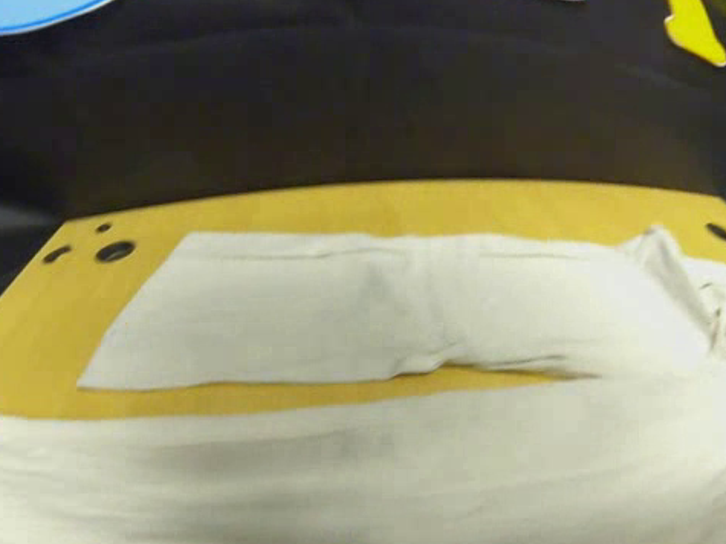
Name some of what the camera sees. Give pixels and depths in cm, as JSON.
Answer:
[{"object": "white trousers", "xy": [395, 497], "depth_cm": 23.6}]

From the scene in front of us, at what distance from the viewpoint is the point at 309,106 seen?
50.5 centimetres

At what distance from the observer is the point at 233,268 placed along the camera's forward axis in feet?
1.469

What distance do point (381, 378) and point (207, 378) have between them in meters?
0.121

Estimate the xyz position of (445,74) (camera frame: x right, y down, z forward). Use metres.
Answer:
(0.110, -0.236, 0.486)

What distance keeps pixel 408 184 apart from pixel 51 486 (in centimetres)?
53.9

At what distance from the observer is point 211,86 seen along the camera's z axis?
46.5 cm

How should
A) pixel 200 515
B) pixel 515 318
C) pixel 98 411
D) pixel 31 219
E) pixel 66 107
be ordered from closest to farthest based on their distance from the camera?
pixel 200 515
pixel 98 411
pixel 515 318
pixel 66 107
pixel 31 219

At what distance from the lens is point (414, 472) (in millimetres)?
252

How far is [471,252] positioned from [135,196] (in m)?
0.414

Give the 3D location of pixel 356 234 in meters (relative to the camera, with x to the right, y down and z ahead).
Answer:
(-0.005, -0.042, 0.492)

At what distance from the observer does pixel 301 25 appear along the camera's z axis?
1.397ft

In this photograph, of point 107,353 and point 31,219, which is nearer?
point 107,353

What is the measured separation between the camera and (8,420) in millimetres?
269

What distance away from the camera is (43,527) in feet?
0.637

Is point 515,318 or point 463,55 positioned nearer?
point 515,318

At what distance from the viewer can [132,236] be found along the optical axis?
537 mm

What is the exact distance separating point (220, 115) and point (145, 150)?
0.106 metres
